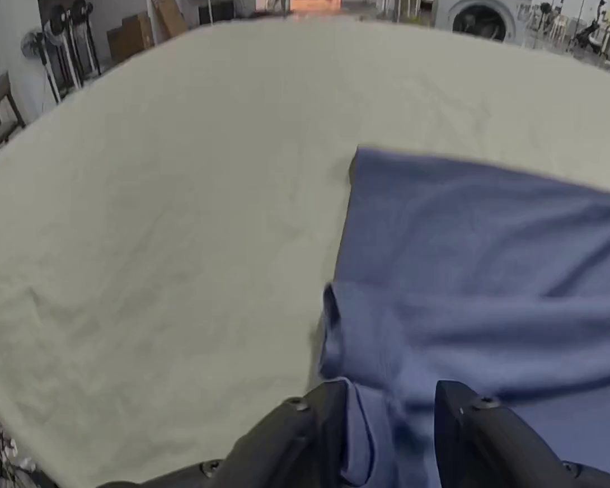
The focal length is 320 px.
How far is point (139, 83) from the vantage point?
1.749ft

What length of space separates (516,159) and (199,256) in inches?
11.91

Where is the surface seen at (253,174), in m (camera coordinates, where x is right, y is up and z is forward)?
(-0.046, 0.059, 0.271)

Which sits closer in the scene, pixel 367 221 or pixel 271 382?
pixel 271 382

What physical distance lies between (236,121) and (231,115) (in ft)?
0.075

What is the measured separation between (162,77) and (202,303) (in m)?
0.540

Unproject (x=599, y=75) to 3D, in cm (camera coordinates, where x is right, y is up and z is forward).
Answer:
(85.2, 54.4, 57.7)

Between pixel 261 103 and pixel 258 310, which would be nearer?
pixel 258 310

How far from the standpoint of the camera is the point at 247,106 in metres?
0.376

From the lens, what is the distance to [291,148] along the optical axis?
29.6 centimetres

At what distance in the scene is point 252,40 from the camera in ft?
2.243

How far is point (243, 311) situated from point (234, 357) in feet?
0.093

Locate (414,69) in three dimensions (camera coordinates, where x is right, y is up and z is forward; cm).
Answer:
(16.8, 29.8, 45.9)

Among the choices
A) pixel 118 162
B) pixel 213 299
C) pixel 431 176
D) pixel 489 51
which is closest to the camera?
pixel 213 299

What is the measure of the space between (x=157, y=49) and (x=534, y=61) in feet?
3.458

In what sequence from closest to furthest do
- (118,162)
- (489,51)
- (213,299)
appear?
(213,299) → (118,162) → (489,51)

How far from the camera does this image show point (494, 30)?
146.5 cm

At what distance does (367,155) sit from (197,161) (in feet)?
0.532

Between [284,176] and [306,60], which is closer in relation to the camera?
[284,176]

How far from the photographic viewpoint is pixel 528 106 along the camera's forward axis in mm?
358

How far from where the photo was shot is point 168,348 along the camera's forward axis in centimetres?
17.3

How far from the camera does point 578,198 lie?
0.197m

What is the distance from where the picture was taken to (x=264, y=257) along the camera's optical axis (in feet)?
0.684
